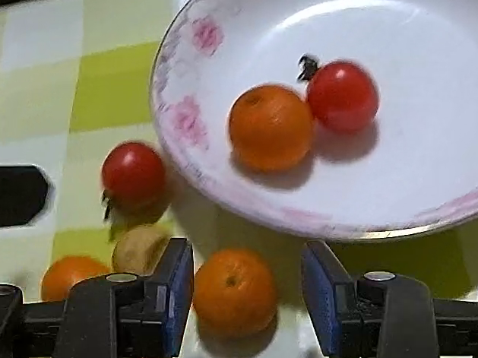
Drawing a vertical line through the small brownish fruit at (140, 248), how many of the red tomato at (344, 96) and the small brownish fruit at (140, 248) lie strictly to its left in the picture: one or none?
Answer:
None
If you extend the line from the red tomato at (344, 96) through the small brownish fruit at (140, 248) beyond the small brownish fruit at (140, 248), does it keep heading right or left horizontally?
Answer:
Left
